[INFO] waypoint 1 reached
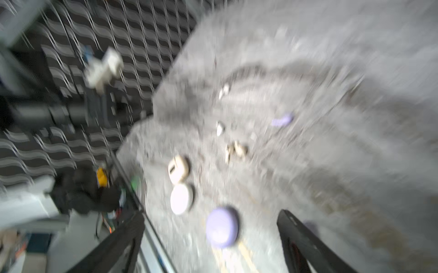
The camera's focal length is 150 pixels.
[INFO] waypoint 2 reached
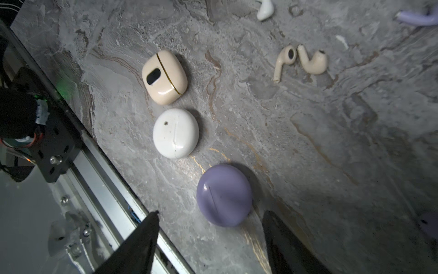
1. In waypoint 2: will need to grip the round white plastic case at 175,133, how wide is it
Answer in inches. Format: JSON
{"result_in": 1.9}
